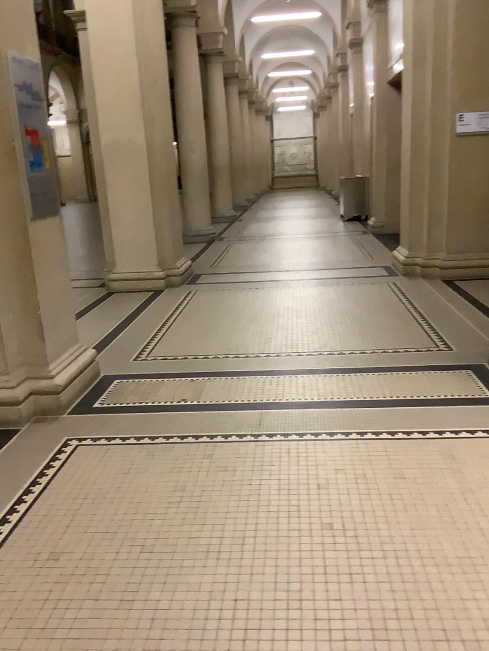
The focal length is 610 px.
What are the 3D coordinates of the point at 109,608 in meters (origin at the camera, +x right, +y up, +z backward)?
(-0.45, -0.94, -2.03)

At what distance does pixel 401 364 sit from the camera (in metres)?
4.20

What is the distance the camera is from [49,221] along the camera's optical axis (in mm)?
3846

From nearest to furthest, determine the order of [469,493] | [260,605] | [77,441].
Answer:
1. [260,605]
2. [469,493]
3. [77,441]

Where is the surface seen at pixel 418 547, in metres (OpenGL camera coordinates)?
(0.64, -0.82, -2.24)

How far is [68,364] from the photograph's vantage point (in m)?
4.02

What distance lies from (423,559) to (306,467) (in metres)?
0.82

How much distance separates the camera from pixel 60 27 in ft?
12.8

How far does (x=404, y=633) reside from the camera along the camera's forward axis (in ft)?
6.03

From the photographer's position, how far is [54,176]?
392 cm

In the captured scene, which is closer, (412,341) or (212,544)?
(212,544)

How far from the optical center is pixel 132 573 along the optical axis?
7.22 ft

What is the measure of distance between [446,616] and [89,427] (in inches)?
87.5

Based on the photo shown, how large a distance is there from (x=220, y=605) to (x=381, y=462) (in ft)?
3.87

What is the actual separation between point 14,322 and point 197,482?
1.58 m

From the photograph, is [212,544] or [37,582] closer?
[37,582]

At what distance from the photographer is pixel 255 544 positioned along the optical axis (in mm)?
2324

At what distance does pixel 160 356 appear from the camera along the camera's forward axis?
15.2 feet

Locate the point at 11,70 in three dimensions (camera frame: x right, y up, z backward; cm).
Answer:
(-134, 147, -350)

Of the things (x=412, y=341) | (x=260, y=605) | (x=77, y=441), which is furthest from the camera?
(x=412, y=341)

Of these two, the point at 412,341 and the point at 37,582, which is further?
the point at 412,341

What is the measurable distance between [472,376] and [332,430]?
1.20 meters

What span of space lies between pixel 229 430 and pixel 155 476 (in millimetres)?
585
